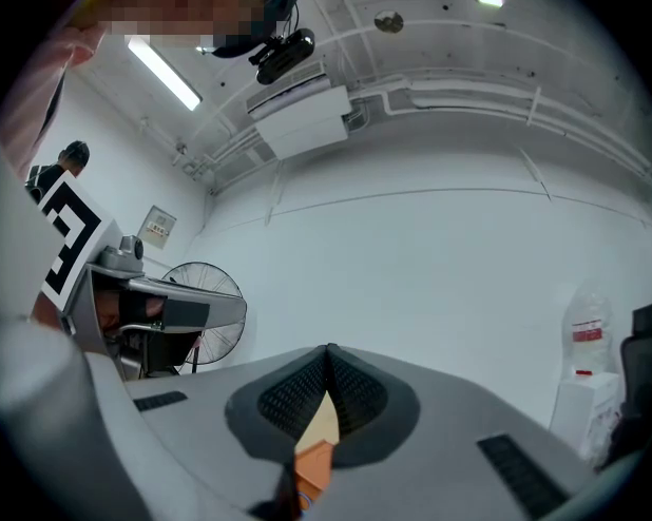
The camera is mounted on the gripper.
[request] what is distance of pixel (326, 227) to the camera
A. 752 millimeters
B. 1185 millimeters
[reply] B.
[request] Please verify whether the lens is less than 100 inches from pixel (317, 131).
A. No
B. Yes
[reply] B.
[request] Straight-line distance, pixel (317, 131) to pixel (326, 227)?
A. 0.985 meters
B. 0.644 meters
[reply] A.
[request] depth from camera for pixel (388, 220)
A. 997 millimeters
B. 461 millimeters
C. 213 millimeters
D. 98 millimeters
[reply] A.
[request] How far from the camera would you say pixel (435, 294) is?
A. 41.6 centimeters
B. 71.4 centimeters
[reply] B.
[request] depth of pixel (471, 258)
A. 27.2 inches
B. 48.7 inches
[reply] A.
